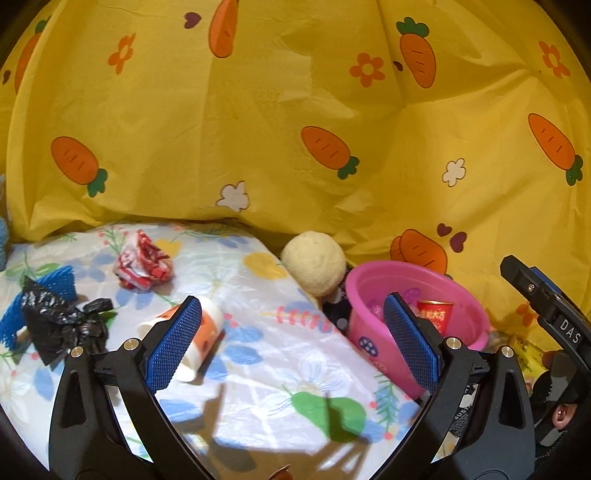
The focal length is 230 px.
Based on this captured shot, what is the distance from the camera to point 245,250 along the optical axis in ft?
1.343

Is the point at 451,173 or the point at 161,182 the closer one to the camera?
the point at 161,182

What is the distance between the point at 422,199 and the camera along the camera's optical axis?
0.459 metres

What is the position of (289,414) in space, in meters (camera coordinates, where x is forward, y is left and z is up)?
(0.171, 0.004, -0.178)

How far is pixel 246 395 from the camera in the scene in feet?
0.601

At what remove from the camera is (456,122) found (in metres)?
0.360

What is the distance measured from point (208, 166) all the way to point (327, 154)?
0.935 feet

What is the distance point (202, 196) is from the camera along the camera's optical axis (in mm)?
369

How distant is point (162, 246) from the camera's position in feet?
1.181

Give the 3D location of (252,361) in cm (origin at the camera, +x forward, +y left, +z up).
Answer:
(22.5, 4.6, -14.3)

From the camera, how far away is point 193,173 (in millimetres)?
338

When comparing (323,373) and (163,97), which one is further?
(163,97)

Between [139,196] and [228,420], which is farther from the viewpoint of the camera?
[139,196]

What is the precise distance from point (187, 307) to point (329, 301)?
1.606ft

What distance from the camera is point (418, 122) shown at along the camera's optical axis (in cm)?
44.5

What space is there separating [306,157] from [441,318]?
43.2 cm

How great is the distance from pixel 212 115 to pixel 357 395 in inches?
16.57

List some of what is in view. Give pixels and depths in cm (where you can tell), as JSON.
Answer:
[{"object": "floral cloth", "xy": [258, 355], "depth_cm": 23.4}, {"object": "black plastic scrap", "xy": [60, 325]}, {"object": "cream ball", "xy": [313, 262], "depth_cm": 43.9}, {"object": "yellow carrot-print sheet", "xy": [295, 129], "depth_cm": 45.8}, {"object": "crumpled red-white wrapper", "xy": [142, 263], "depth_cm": 25.4}, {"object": "bucket", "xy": [373, 292], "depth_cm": 38.4}]
